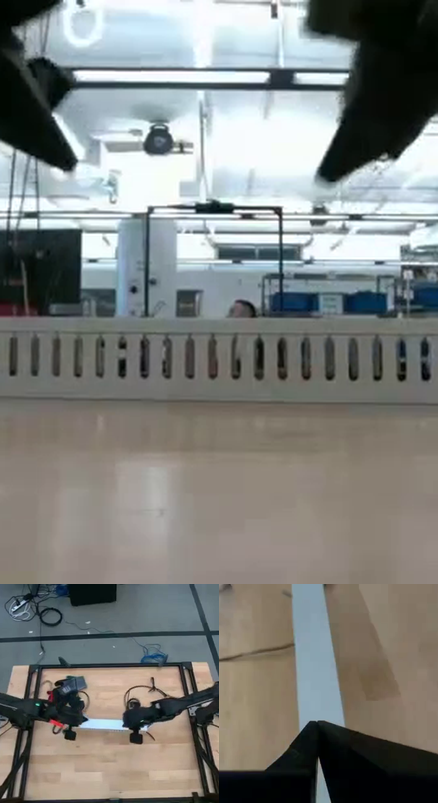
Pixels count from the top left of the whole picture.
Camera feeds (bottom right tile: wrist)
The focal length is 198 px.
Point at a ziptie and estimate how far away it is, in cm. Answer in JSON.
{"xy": [247, 653], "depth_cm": 36.0}
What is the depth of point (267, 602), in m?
0.401
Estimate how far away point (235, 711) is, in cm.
31.6
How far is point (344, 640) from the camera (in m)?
0.308
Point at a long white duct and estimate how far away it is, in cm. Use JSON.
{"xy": [315, 663], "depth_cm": 24.1}
